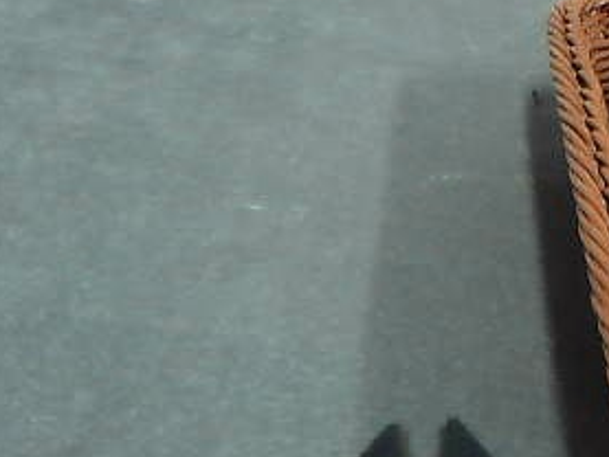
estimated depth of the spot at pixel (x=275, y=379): 11.8 in
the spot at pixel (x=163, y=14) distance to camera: 20.6 in
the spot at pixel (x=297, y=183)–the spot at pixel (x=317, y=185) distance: 0.3 in
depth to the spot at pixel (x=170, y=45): 19.4 in
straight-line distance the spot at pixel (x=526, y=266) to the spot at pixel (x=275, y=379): 4.2 in
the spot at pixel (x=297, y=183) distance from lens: 15.5 in
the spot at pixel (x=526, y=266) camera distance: 13.9 in
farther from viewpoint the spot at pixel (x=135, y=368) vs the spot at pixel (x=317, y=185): the spot at pixel (x=317, y=185)
